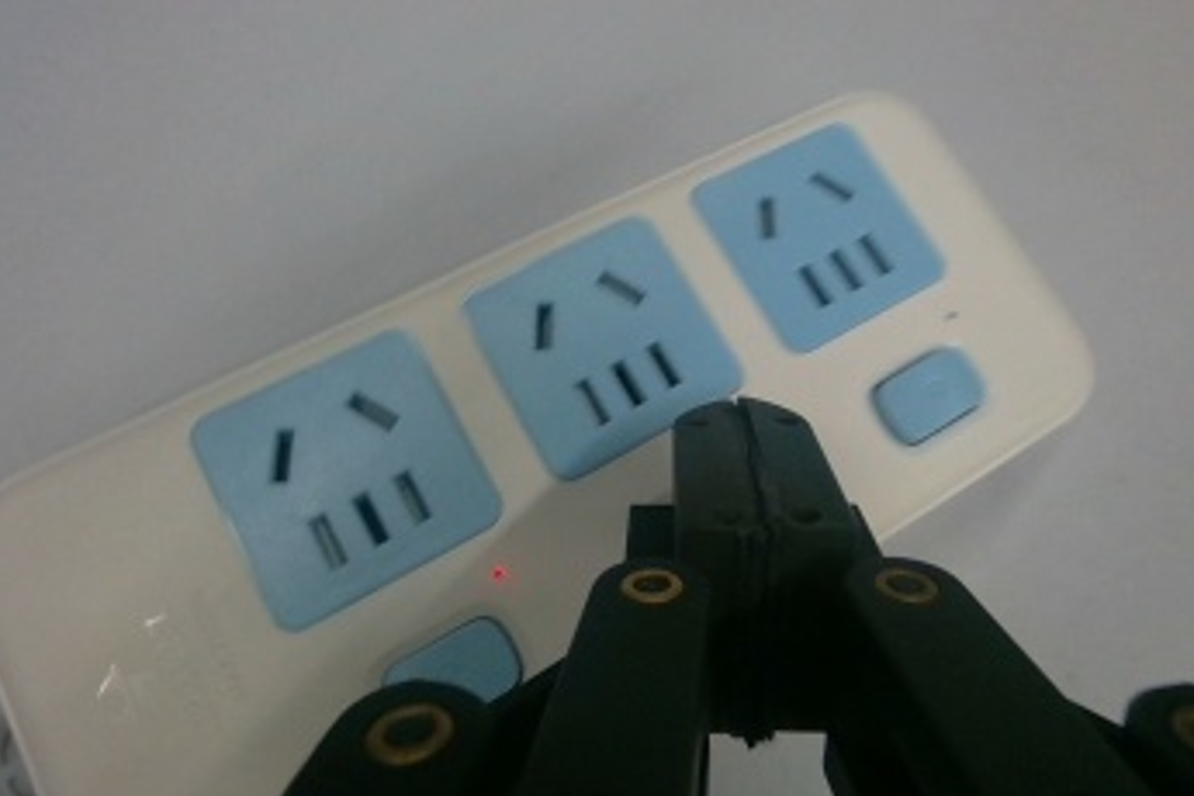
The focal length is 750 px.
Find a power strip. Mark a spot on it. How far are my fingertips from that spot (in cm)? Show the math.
Where the fingertips would meet: pixel (732, 465), depth ≈ 11.4 cm
Power strip: pixel (344, 527), depth ≈ 10.5 cm
Forward = object depth - fingertip depth = 10.5 - 11.4 = -0.9 cm
Right of the fingertips ≈ -5.5 cm
Down from the fingertips ≈ 0.8 cm
Total distance = √(forward² + right² + down²) = √((-0.9)² + (-5.5)² + 0.8²) = 5.6 cm
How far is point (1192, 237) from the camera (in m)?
0.175
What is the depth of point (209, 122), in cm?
15.4
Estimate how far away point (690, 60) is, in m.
0.171
